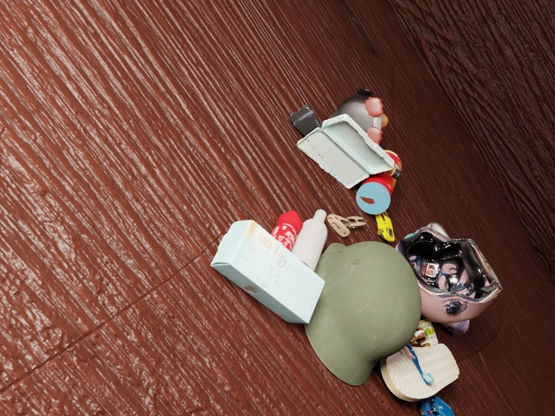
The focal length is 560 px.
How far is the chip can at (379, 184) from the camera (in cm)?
138.9
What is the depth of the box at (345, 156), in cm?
121.4
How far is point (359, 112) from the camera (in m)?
1.38
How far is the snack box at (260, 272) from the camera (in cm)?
82.0
